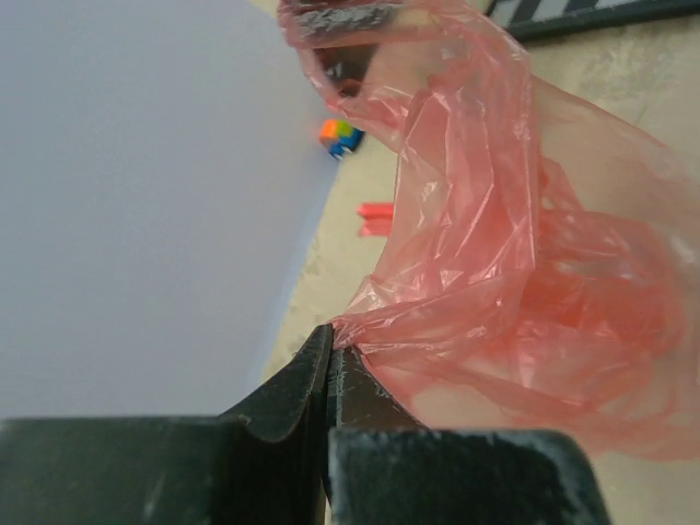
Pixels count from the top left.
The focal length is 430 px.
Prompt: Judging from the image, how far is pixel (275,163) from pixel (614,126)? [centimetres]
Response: Straight line: 50.3 cm.

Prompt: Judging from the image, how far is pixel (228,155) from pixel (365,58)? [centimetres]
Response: Straight line: 49.2 cm.

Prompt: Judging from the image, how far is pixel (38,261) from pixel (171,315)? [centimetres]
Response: Straight line: 18.0 cm.

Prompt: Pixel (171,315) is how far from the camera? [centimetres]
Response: I'd estimate 63.8 cm.

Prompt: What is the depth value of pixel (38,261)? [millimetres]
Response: It's roughly 547 mm from the lens.

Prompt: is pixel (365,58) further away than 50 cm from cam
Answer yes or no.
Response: No

